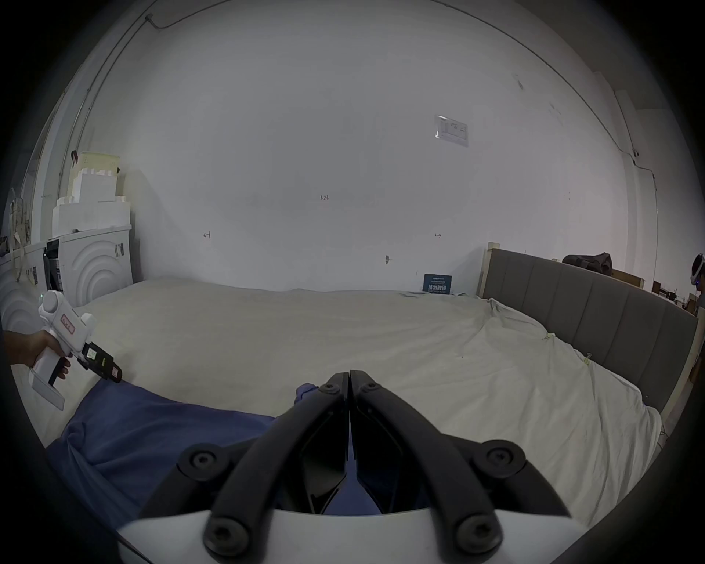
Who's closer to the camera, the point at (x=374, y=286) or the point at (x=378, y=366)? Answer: point at (x=378, y=366)
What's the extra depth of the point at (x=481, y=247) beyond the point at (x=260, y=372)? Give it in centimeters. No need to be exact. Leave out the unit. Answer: 70
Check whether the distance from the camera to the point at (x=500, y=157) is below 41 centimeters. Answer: No.
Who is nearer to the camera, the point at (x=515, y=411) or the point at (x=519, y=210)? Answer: point at (x=515, y=411)
